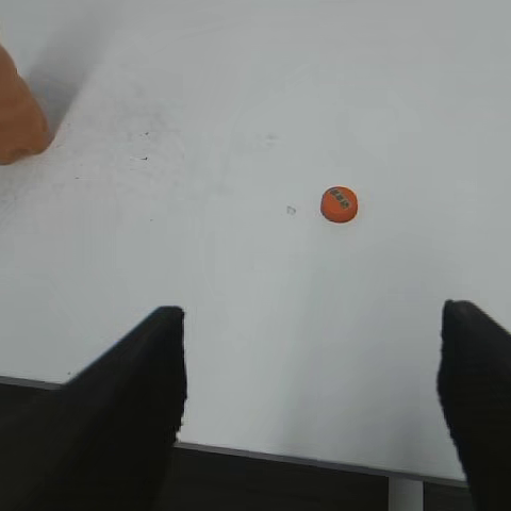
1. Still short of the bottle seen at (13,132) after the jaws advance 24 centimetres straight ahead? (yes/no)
Yes
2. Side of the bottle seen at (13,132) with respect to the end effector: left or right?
Left
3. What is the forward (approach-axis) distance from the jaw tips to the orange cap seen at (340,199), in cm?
About 28.9 centimetres
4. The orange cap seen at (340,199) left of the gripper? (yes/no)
No
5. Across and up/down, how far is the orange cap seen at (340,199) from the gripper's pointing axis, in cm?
2.6 centimetres to the right, 7.2 centimetres down
